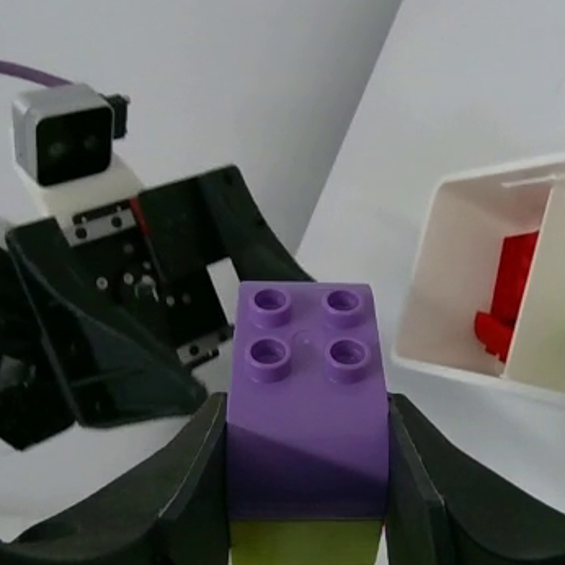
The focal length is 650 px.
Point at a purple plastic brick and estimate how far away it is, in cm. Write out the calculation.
Pixel: (307, 409)
Edges: (229, 400), (387, 400)
Apparent span = 387 - 229 = 158 px
Actual span: about 3.1 cm
Distance from the camera = focal length * actual span / apparent span = 650 * 3.1 / 158 = 12.8 cm
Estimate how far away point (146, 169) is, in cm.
83.5
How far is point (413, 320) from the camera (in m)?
0.46
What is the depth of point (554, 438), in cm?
43.5
